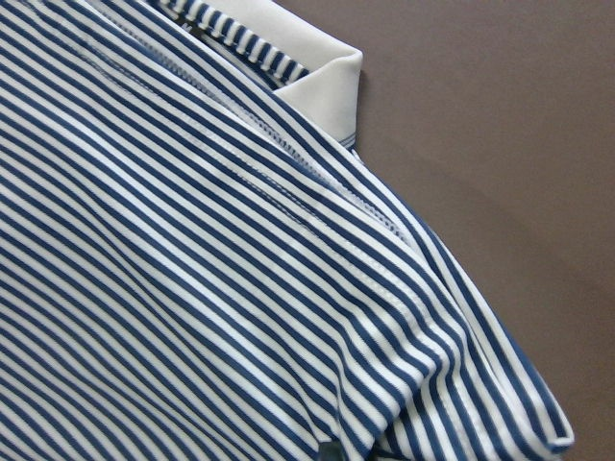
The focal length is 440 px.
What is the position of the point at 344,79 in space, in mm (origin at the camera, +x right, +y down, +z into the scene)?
(16, -68, 202)

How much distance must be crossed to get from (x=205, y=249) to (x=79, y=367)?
3.23 inches

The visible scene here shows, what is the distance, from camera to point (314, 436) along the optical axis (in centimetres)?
17.4

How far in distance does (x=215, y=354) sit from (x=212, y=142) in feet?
0.30

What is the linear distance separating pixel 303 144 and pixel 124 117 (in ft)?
0.28

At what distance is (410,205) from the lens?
0.662 feet

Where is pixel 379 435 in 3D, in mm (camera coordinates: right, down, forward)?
(25, 74, 158)

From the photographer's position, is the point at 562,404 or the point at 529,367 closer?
the point at 529,367

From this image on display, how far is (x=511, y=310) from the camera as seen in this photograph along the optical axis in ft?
0.65

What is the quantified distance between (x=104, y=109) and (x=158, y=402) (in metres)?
0.14

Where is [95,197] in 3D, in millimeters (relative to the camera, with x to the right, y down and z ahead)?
(-96, -14, 199)

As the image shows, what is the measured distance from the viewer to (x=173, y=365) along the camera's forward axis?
18.8cm

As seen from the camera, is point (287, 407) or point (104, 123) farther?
point (104, 123)

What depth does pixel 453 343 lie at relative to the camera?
170mm

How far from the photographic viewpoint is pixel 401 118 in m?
0.20

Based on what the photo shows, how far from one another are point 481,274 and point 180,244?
0.440ft

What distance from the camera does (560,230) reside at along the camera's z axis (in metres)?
0.20

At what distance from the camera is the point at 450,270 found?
0.597 feet

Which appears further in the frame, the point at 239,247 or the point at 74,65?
the point at 74,65

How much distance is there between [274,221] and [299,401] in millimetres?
74

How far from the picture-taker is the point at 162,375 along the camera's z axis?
190mm
